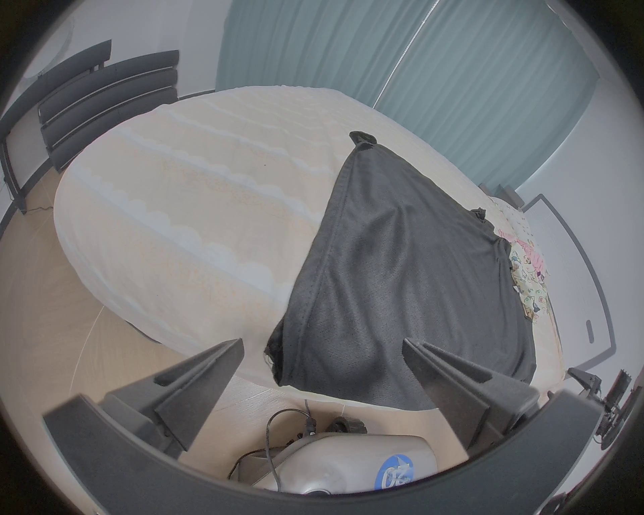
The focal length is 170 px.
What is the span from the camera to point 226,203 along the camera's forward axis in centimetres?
12.6

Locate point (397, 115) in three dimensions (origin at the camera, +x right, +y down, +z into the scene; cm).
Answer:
(65.5, -121.6, 116.1)

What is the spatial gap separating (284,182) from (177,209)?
99 mm

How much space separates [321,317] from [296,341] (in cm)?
2.2

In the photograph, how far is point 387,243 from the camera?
0.527ft

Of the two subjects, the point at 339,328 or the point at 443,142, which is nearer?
the point at 339,328

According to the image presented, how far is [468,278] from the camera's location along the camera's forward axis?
0.201 meters

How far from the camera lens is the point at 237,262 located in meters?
0.109

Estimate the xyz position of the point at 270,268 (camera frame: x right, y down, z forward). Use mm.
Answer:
(-34, 8, 114)

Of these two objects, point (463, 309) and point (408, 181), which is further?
point (408, 181)

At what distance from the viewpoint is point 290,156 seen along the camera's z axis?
0.634 feet

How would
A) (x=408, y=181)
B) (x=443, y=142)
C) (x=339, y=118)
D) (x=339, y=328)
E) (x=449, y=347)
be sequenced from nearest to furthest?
(x=339, y=328) < (x=449, y=347) < (x=408, y=181) < (x=339, y=118) < (x=443, y=142)

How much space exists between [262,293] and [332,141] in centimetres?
27.0

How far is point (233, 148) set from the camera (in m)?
0.167

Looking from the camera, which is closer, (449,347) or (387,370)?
(387,370)

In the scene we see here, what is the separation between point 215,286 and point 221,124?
0.237 m

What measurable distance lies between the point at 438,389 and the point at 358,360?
0.056m

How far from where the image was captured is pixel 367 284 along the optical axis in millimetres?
130

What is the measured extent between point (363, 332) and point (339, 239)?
2.90 inches

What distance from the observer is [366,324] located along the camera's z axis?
0.116 m

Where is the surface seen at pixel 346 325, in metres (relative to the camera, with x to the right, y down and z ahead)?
(0.017, 0.045, 0.110)

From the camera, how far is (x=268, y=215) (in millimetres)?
135

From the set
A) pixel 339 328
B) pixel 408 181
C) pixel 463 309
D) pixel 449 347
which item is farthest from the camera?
pixel 408 181
